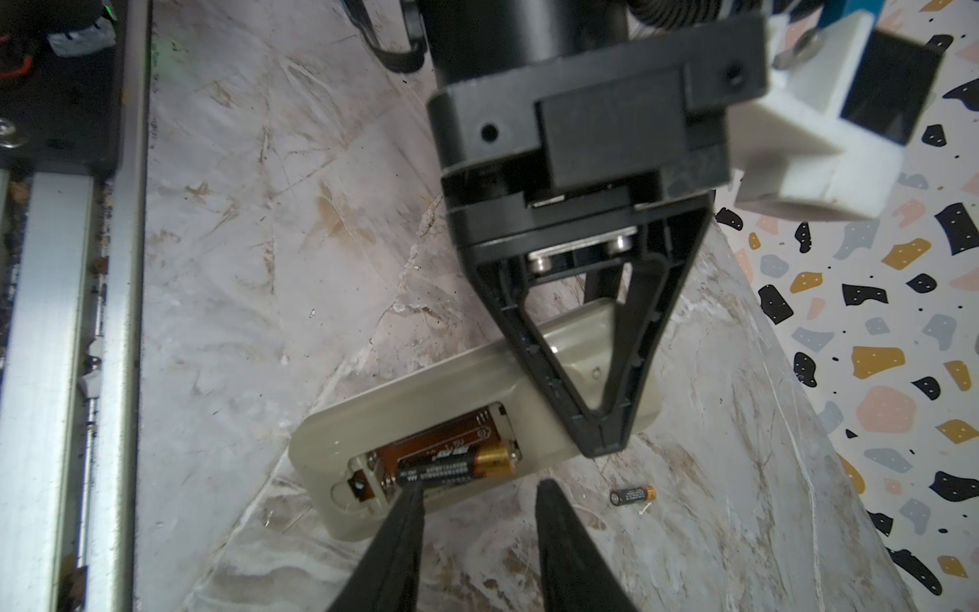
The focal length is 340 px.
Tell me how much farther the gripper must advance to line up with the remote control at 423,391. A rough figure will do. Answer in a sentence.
Depth-wise, along the approach, the remote control at 423,391 lies in front of the fingers by 3 centimetres.
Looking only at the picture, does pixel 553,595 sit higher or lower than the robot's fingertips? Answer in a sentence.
Pixel 553,595 is lower in the picture.
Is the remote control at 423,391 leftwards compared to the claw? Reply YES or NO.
YES.
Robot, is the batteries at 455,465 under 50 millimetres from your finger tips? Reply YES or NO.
YES.
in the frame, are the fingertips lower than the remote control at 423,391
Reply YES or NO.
YES.
